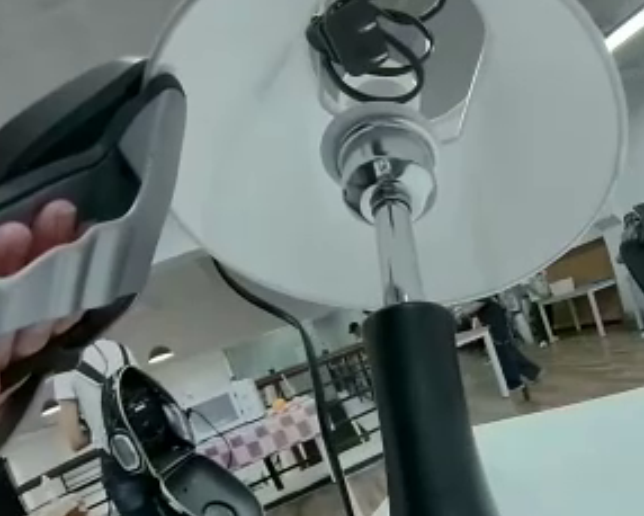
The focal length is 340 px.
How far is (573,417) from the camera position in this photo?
0.320m

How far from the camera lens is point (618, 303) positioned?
11.861 ft

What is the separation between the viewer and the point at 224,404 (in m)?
2.246

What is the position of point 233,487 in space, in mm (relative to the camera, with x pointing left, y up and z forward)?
(507, -1029, 1479)

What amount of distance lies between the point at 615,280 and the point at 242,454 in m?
4.903

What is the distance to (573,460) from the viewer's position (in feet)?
0.757

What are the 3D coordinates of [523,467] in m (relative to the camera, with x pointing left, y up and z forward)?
(-0.200, -0.215, 0.266)

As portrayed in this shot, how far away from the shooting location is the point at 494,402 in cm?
284.8

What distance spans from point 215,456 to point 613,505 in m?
1.903

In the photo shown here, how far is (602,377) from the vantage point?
7.260 feet

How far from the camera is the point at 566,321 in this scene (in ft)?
15.371

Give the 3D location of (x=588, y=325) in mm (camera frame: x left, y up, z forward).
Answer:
(-4166, -848, 4287)

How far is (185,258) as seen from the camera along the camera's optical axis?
3.393m

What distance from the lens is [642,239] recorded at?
0.897 m

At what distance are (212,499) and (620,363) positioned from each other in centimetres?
352.1

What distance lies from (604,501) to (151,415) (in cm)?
170.5

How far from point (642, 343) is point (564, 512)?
4.056 metres
